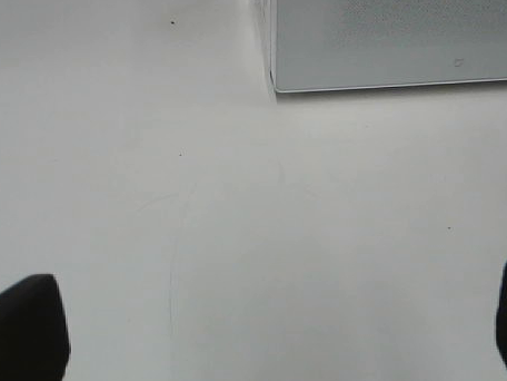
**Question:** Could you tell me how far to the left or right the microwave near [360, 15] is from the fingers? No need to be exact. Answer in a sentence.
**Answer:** It comes to 3 inches right.

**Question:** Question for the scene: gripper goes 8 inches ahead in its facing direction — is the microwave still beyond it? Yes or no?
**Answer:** Yes

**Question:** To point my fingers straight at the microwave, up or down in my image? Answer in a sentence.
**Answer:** Move the hand up.

